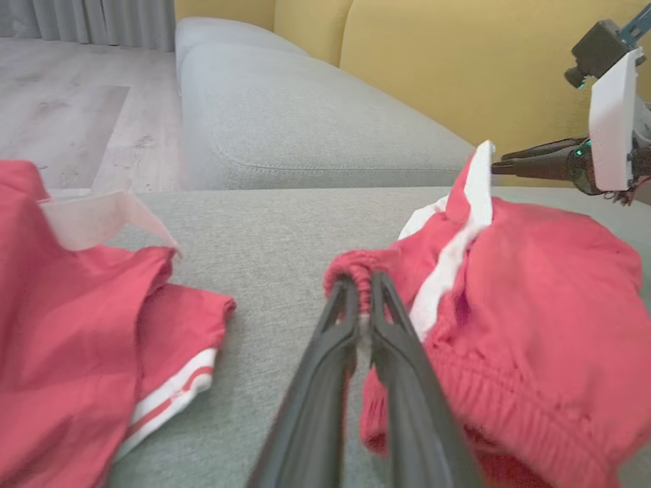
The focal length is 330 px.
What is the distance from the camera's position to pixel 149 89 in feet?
6.292

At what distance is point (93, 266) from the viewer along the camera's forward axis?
0.165m

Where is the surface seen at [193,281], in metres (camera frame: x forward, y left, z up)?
(0.197, 0.074, -0.022)

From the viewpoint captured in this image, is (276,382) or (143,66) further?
(143,66)

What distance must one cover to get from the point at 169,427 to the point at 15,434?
0.147 feet

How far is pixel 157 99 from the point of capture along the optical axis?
176.3 centimetres

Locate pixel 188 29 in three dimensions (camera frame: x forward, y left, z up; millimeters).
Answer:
(1683, 654, 1031)

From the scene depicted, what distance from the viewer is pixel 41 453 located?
103 mm

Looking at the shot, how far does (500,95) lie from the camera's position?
26.79 inches

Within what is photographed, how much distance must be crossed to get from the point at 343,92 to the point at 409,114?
166 millimetres

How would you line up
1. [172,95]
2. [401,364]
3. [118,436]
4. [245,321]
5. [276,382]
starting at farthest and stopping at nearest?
[172,95] → [245,321] → [276,382] → [118,436] → [401,364]

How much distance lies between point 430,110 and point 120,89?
1.693 m

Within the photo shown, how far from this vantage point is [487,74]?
71.3cm

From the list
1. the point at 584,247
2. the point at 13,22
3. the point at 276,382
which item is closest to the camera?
the point at 276,382

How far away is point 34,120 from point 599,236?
1.795 metres

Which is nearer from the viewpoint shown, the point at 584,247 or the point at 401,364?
the point at 401,364

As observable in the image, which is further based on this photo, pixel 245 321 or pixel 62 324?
pixel 245 321

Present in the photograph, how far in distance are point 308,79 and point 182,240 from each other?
2.387ft

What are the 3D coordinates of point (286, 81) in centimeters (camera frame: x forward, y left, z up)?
(78.4, 8.7, 37.1)

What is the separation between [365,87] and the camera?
99.0 cm

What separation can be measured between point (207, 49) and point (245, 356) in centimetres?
121.8

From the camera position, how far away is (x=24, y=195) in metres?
0.139

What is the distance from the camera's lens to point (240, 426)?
131mm
